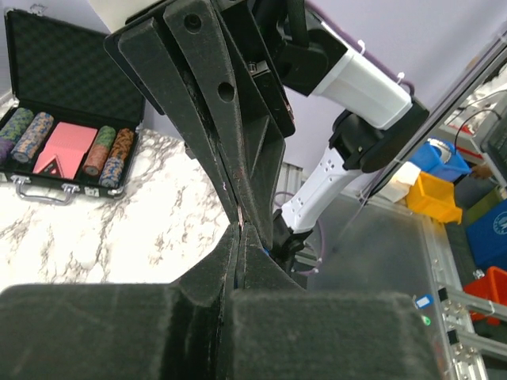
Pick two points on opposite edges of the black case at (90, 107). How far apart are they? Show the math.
True span: about 29.8 cm
Edge pixels: (16, 105), (143, 110)
Span in pixels = sqrt((143 - 16)^2 + (110 - 105)^2) = 127 px
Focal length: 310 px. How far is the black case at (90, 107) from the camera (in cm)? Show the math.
Depth = focal length * true span / span in pixels = 310 * 29.8 / 127 = 72.7 cm
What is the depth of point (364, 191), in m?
0.947
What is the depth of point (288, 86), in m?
0.289
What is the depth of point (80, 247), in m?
0.626
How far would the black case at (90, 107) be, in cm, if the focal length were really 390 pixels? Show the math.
Depth = focal length * true span / span in pixels = 390 * 29.8 / 127 = 91.5 cm
